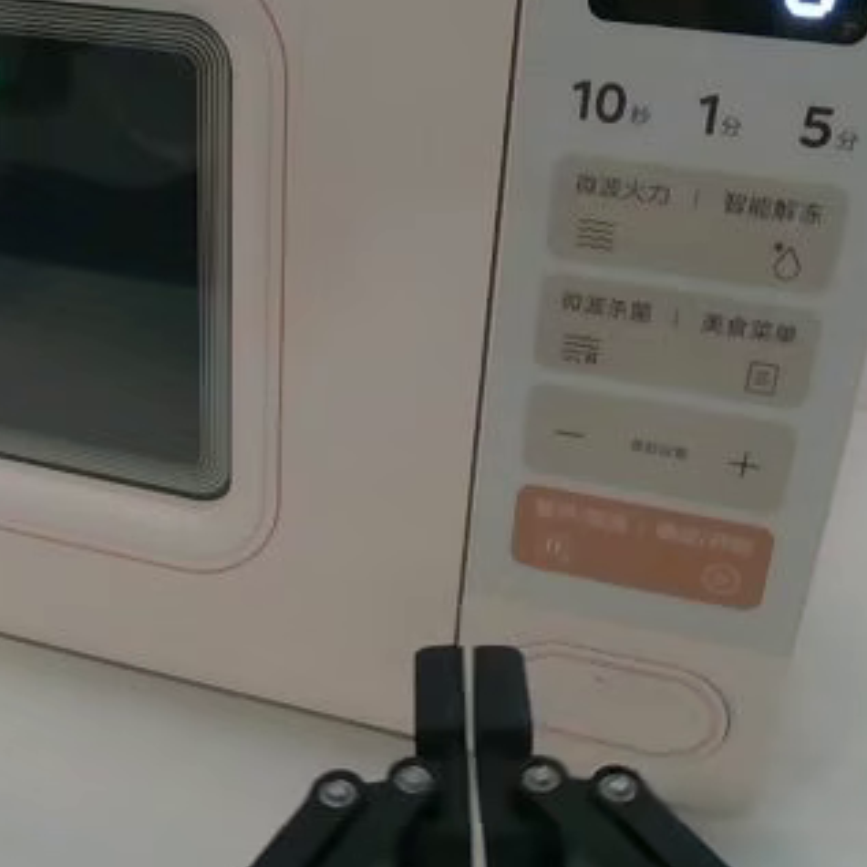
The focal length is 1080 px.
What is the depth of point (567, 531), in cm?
25.2
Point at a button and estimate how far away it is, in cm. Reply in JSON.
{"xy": [614, 693], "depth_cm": 26.5}
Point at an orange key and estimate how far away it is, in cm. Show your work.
Position in the image: (641, 540)
Edges: (515, 522), (767, 573)
Apparent size = √((767 − 515)² + (573 − 522)²) = 257 px
Physical size ≈ 5.8 cm
Depth = focal length × physical size ÷ apparent size = 1080 × 5.8 ÷ 257 = 24.4 cm
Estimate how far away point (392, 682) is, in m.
0.284
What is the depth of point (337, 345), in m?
0.252
